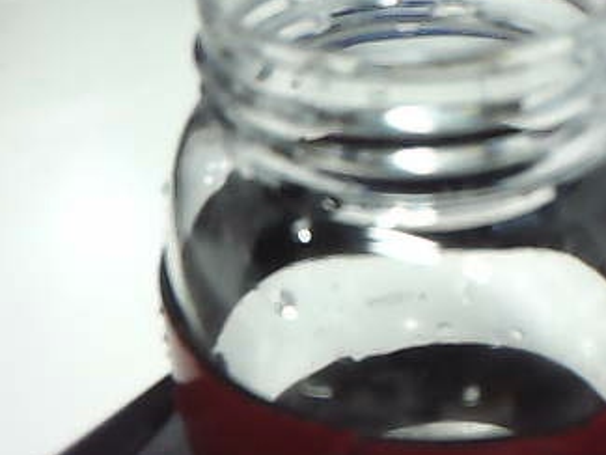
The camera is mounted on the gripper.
Operator: From the camera's point of view, is the spot at <86, 265> more than 50 cm away?
Robot: no
Operator: If I'm looking through this camera, how far away is the spot at <79, 263>? Use a full sentence.
Robot: The spot at <79, 263> appears at a camera distance of 27.0 cm.
Operator: From the camera, how far is the spot at <64, 112>? Tell me briefly.
Robot: The depth of the spot at <64, 112> is 35.0 cm.
Operator: Which is more close to camera, the spot at <110, 204> or the spot at <6, 58>? Use a full sentence.
Robot: When the spot at <110, 204> and the spot at <6, 58> are compared by distance to the camera, the closer is the spot at <110, 204>.
